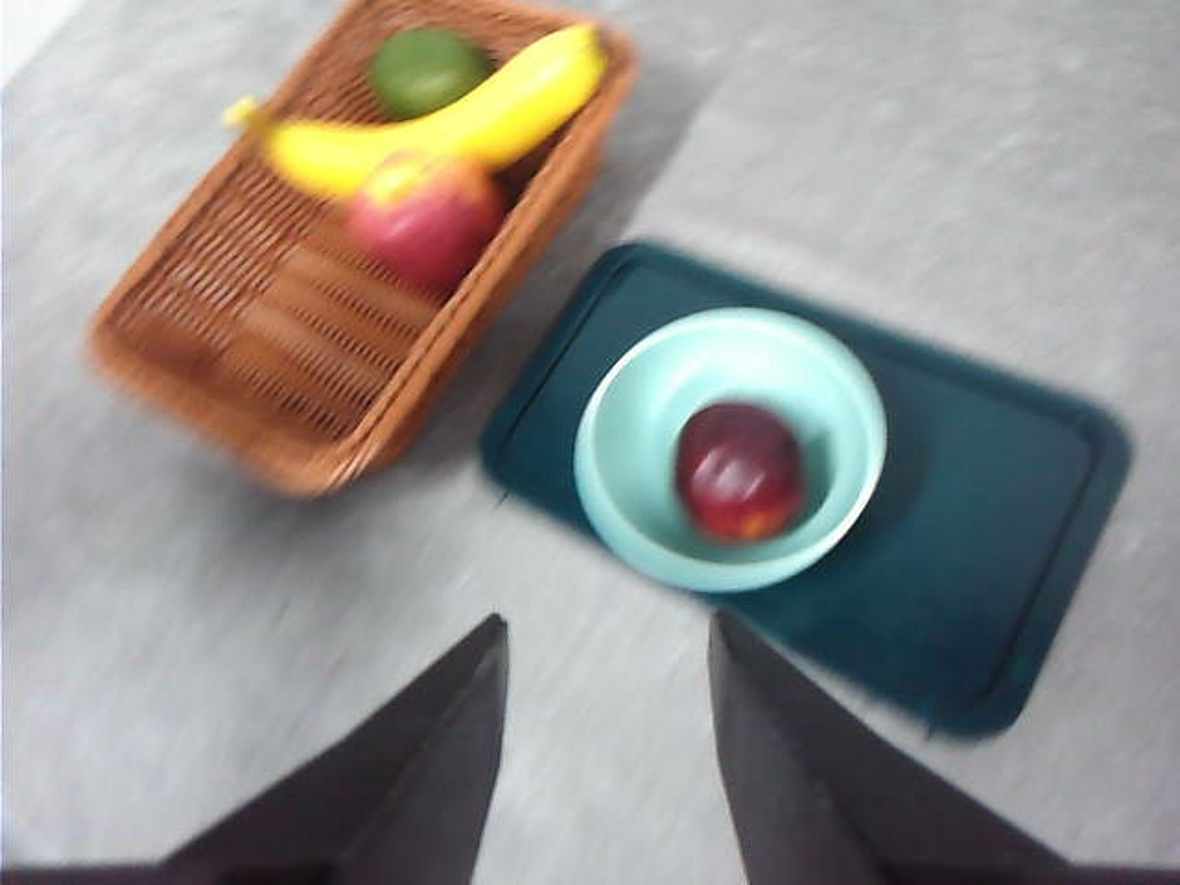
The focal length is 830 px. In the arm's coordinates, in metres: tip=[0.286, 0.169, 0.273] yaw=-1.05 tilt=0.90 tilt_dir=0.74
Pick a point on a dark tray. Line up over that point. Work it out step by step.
Dark tray: pixel (935, 607)
Spot straight below the gripper: (761, 799)
Offset right in the image ~ 0.077 m
Offset up in the image ~ 0.072 m
Image right, in the arm's axes = (cos(yaw), sin(yaw)) = (cos(-1.05), sin(-1.05)) = (0.498, -0.867)
Image up, in the arm's axes = (-sin(yaw), cos(yaw)) = (0.867, 0.498)
Move = offset right * image right + offset up * image up = 0.077 * (0.498, -0.867) + 0.072 * (0.867, 0.498) = (0.101, -0.031) m
Target = tip + move = (0.286, 0.169) + (0.101, -0.031) = (0.387, 0.138) m
Length of the move = sqrt(0.101**2 + (-0.031)**2) = 0.106 m
Lined up before moving (within 0.02 m)? 0.106 >= 0.02, so no
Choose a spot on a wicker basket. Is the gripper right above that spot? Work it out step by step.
Wicker basket: pixel (247, 323)
Spot straight below the gripper: (761, 799)
Offset right in the image ~ -0.269 m
Offset up in the image ~ 0.254 m
Image right, in the arm's axes = (cos(yaw), sin(yaw)) = (cos(-1.05), sin(-1.05)) = (0.498, -0.867)
Image up, in the arm's axes = (-sin(yaw), cos(yaw)) = (0.867, 0.498)
Move = offset right * image right + offset up * image up = -0.269 * (0.498, -0.867) + 0.254 * (0.867, 0.498) = (0.086, 0.360) m
Target = tip + move = (0.286, 0.169) + (0.086, 0.360) = (0.372, 0.529) m
Length of the move = sqrt(0.086**2 + 0.360**2) = 0.370 m
Lined up (within 0.02 m)? 0.370 >= 0.02, so no
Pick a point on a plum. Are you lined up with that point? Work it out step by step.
Plum: pixel (740, 461)
Spot straight below the gripper: (761, 799)
Offset right in the image ~ 0.007 m (measured in the arm's xy plane; from this camera angle, the point appears left of the landing spot)
Offset up in the image ~ 0.117 m
Image right, in the arm's axes = (cos(yaw), sin(yaw)) = (cos(-1.05), sin(-1.05)) = (0.498, -0.867)
Image up, in the arm's axes = (-sin(yaw), cos(yaw)) = (0.867, 0.498)
Move = offset right * image right + offset up * image up = 0.007 * (0.498, -0.867) + 0.117 * (0.867, 0.498) = (0.105, 0.052) m
Target = tip + move = (0.286, 0.169) + (0.105, 0.052) = (0.391, 0.221) m
Length of the move = sqrt(0.105**2 + 0.052**2) = 0.117 m
Lined up (within 0.02 m)? 0.117 >= 0.02, so no
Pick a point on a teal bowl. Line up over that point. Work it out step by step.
Teal bowl: pixel (747, 354)
Spot straight below the gripper: (761, 799)
Offset right in the image ~ 0.013 m
Offset up in the image ~ 0.181 m
Image right, in the arm's axes = (cos(yaw), sin(yaw)) = (cos(-1.05), sin(-1.05)) = (0.498, -0.867)
Image up, in the arm's axes = (-sin(yaw), cos(yaw)) = (0.867, 0.498)
Move = offset right * image right + offset up * image up = 0.013 * (0.498, -0.867) + 0.181 * (0.867, 0.498) = (0.163, 0.079) m
Target = tip + move = (0.286, 0.169) + (0.163, 0.079) = (0.449, 0.248) m
Length of the move = sqrt(0.163**2 + 0.079**2) = 0.181 m
Lined up before moving (within 0.02 m)? 0.181 >= 0.02, so no
